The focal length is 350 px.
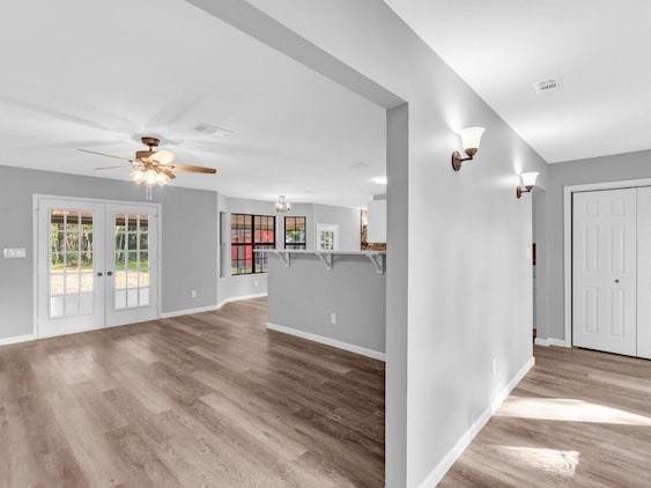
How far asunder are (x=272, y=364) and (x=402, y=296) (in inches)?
103

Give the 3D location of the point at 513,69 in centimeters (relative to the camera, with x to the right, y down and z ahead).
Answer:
(119, -110, 221)

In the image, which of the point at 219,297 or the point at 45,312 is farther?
the point at 219,297

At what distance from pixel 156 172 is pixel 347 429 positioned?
115 inches

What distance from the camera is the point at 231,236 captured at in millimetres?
8457

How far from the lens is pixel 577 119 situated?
3.06 metres

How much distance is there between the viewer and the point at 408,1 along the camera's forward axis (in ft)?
5.19

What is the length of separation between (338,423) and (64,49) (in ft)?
9.85

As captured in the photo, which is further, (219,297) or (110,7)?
(219,297)

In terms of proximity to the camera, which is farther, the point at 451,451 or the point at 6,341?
the point at 6,341

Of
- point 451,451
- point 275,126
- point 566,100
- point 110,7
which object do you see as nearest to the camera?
point 110,7

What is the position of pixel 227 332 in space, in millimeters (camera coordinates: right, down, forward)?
(-1519, 1365, 5395)

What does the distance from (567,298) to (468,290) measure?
317 cm

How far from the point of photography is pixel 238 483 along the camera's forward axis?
2.04m

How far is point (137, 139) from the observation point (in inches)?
140

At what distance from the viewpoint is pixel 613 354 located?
4323 millimetres

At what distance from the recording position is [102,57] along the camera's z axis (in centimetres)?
201

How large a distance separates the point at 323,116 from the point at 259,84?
73 cm

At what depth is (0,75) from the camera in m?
2.21

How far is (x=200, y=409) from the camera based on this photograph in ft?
9.49

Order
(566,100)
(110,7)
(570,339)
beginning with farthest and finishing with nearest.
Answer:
(570,339)
(566,100)
(110,7)

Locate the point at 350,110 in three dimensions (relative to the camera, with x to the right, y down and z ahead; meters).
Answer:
(0.21, -1.09, 2.86)

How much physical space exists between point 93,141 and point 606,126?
16.5 ft
